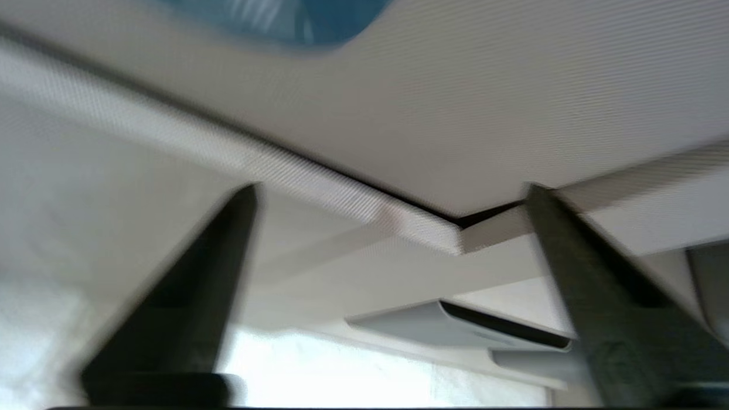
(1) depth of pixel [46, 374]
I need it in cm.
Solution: 49.2 centimeters
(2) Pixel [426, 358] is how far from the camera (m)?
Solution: 0.741 meters
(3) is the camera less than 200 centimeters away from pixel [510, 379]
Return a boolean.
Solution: true
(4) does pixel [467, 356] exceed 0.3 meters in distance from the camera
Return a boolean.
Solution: true
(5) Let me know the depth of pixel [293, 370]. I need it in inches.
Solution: 25.5 inches
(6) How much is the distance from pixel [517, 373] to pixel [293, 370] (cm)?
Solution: 50.0 centimeters
